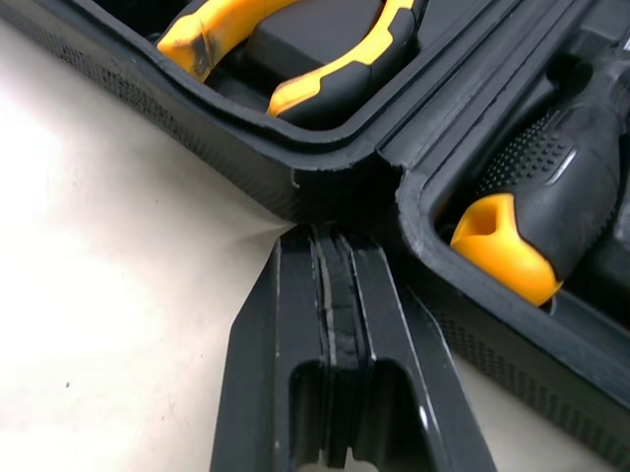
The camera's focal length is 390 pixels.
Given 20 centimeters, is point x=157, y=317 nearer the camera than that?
yes
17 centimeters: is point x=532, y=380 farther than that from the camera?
no
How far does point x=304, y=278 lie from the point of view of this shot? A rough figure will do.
approximately 6 centimeters
